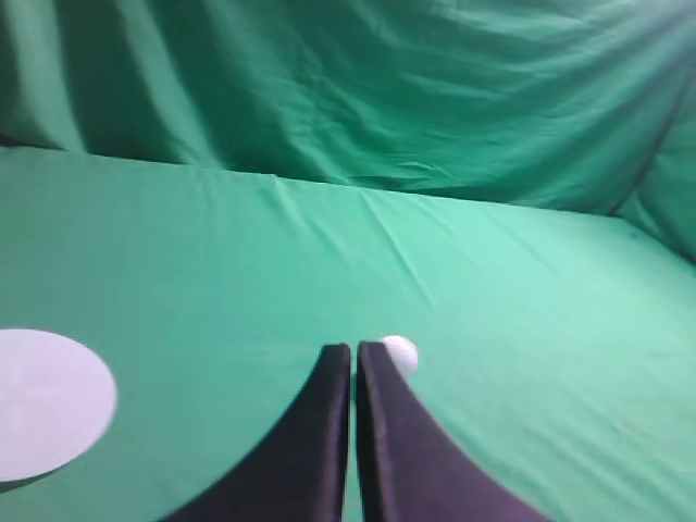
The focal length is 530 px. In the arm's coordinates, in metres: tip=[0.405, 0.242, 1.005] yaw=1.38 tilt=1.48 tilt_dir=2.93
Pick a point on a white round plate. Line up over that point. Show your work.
White round plate: at (48, 402)
Where the gripper would land: below the picture
Error right in the picture: about -0.146 m
Error up in the picture: about 0.162 m
Picture right, in the arm's axes = (cos(yaw), sin(yaw)) = (cos(1.38), sin(1.38)) = (0.190, 0.982)
Picture up, in the arm's axes = (-sin(yaw), cos(yaw)) = (-0.982, 0.190)
Move = error right * picture right + error up * picture up = -0.146 * (0.190, 0.982) + 0.162 * (-0.982, 0.190) = (-0.187, -0.113) m
New position = tip + move = (0.405, 0.242) + (-0.187, -0.113) = (0.218, 0.129) m
Length of the move = sqrt((-0.187)^2 + (-0.113)^2) = 0.218 m
Lined up before the move (within 0.02 m)? 0.218 >= 0.02, so no
